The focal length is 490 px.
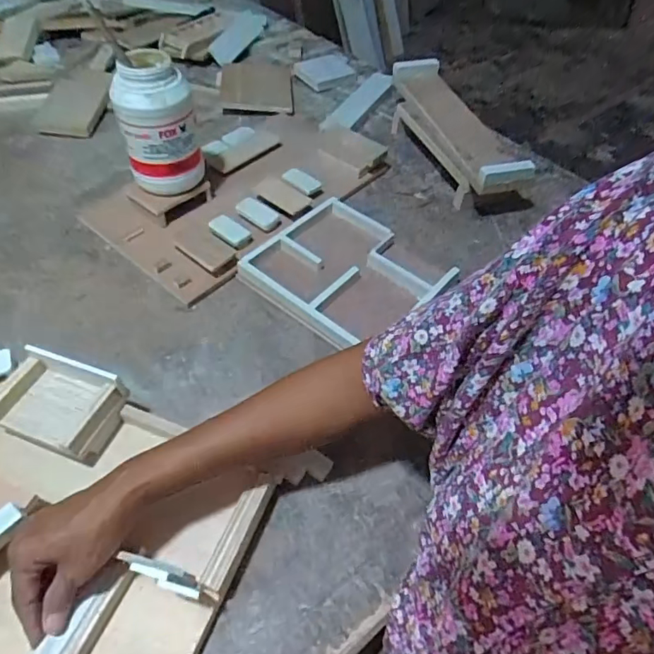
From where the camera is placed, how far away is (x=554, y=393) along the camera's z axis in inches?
10.55

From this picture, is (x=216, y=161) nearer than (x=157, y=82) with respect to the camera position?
No

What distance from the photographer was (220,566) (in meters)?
0.41

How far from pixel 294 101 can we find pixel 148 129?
44.1cm

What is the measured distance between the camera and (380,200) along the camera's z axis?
794 mm

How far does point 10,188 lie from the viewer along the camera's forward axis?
793 millimetres

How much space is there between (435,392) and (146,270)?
0.47 m

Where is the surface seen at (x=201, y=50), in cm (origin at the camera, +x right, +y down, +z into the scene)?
(-27.6, -61.0, 109.1)

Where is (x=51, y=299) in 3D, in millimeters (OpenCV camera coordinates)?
(-352, -35, 632)

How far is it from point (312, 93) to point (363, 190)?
1.119 ft

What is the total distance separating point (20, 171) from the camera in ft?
2.71

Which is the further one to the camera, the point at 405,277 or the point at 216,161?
the point at 216,161

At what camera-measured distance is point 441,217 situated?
0.78 metres

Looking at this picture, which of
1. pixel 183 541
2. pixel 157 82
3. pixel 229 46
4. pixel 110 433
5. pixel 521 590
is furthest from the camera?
pixel 229 46

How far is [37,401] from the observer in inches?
18.90

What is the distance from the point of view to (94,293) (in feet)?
2.09

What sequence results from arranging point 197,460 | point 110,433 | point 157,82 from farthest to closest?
point 157,82 → point 110,433 → point 197,460

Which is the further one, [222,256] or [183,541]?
[222,256]

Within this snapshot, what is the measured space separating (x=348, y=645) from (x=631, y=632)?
0.884 ft

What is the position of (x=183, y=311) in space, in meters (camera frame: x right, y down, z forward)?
(-0.181, -0.019, 0.627)

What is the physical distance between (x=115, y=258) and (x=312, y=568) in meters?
0.48

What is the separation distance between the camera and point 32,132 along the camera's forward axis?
891 millimetres

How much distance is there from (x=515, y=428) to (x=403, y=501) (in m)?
0.23
